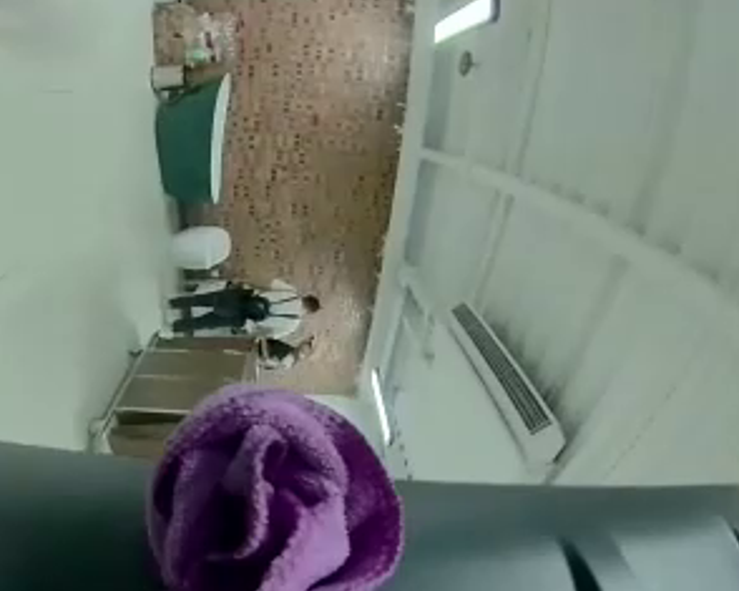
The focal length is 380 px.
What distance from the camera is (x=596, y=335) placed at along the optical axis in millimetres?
1898

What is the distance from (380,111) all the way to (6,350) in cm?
360.5

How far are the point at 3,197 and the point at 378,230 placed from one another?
3413mm

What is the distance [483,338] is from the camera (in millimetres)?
2511

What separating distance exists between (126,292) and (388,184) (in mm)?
2698

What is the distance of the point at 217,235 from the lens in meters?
3.739

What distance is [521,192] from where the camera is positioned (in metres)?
2.545

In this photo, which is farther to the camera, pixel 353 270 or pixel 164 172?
pixel 353 270

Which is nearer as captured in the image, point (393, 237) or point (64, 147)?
point (64, 147)

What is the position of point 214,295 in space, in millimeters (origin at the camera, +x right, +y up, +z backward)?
(-1478, 49, -3544)

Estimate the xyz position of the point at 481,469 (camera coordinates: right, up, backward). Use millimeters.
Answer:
(731, -1017, -2205)

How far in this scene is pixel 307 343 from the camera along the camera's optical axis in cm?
450.9

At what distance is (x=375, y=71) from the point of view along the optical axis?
11.696 feet

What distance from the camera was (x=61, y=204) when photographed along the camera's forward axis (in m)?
1.644

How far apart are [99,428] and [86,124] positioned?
187.7 cm

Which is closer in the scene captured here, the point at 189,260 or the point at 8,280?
the point at 8,280

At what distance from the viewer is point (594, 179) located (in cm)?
201.0

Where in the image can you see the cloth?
(275,491)
